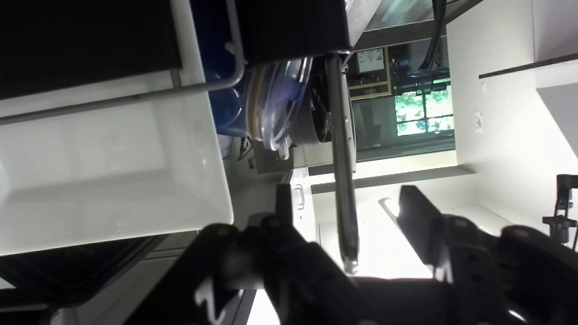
From where this photo was taken, how far away is the spot at <29, 183>?
[A] 0.855 m
[B] 0.425 m
[C] 0.211 m
C
Is the spot at <444, 113> less than 3 m away from where the picture was taken?
[A] Yes
[B] No
B
Find the distance between the spot at <334, 110> and the camera.
[A] 0.173 m
[B] 0.577 m
[C] 0.386 m
[D] 0.258 m
A
